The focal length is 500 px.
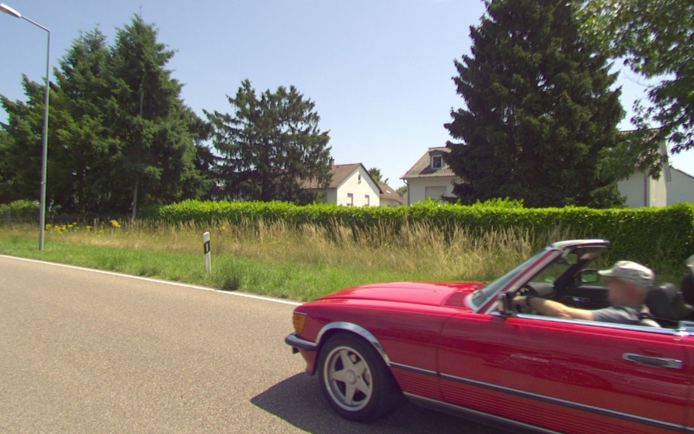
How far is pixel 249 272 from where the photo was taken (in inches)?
413

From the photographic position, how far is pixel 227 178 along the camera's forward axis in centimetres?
4618

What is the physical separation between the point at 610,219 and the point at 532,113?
8.55 metres

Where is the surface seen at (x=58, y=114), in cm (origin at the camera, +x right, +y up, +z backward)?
(-1948, 672, -3261)

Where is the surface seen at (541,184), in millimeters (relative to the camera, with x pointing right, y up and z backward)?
(8930, 1454, -23667)

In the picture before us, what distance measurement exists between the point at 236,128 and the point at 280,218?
1000 inches

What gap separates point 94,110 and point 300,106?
67.3ft

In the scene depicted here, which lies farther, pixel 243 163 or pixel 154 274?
pixel 243 163

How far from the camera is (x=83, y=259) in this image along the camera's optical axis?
46.4 feet

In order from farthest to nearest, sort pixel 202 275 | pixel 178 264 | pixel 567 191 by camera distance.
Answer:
1. pixel 567 191
2. pixel 178 264
3. pixel 202 275

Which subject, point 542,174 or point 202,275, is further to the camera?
point 542,174

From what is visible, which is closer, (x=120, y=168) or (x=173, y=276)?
(x=173, y=276)

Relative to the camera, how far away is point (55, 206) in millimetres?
40021

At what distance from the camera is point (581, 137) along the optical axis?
23.7 metres

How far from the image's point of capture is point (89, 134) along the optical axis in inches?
1188

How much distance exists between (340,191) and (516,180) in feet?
121

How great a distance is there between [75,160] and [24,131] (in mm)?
4850

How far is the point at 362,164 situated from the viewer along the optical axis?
62860 mm

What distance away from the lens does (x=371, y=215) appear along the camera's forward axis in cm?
2087

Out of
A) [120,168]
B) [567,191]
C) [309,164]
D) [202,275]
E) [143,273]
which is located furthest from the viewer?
[309,164]

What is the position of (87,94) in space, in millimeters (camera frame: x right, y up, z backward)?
(-17766, 8161, -33209)

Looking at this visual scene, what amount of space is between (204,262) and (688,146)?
11.6 metres

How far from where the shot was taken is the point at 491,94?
79.7ft
